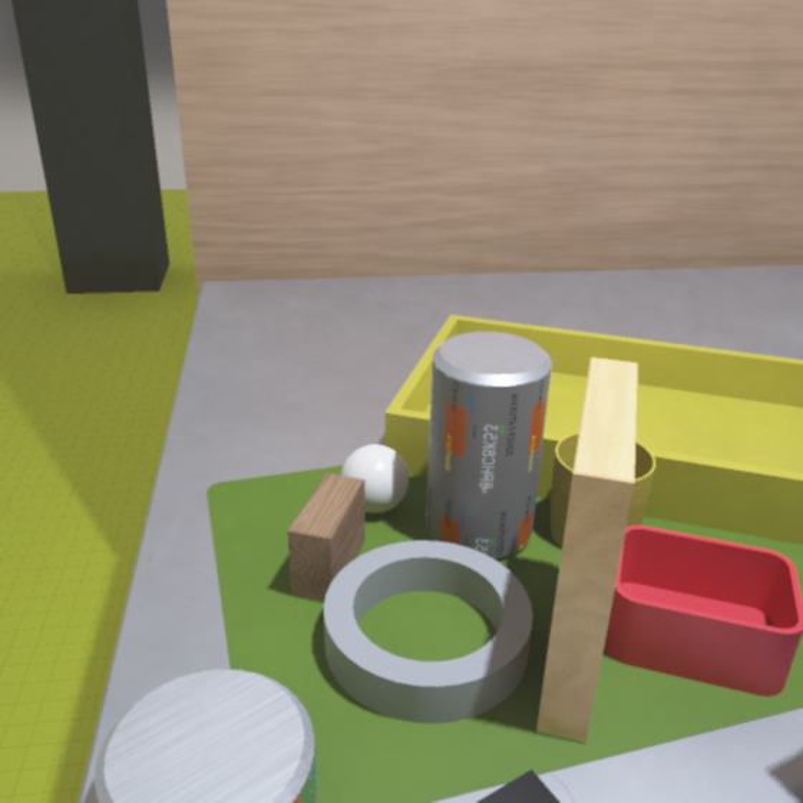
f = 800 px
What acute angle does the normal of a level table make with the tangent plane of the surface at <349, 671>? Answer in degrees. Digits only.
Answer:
0
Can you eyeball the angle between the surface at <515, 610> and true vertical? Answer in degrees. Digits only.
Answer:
90
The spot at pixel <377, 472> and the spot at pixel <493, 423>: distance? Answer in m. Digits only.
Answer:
0.095
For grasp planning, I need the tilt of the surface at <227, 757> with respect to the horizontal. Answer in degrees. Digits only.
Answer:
0
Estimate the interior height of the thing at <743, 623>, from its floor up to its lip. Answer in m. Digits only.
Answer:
0.038
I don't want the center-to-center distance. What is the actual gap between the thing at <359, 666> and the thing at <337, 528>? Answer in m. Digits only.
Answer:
0.004
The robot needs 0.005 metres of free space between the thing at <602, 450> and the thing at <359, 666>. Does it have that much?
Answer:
Yes
